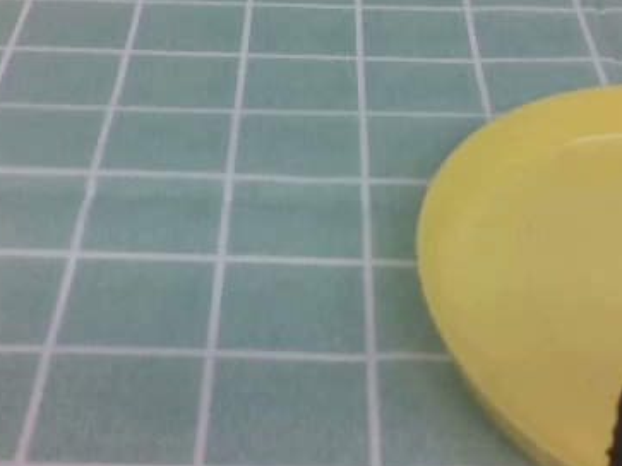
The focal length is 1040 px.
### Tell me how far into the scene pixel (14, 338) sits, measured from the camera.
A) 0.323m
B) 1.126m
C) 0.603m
A

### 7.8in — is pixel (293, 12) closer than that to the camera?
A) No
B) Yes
A

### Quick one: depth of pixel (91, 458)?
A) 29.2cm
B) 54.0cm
A

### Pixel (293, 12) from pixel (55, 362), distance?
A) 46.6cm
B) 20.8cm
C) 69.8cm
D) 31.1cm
B

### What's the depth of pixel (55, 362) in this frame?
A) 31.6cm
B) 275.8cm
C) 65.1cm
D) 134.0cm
A

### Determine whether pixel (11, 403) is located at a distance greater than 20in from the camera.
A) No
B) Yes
A

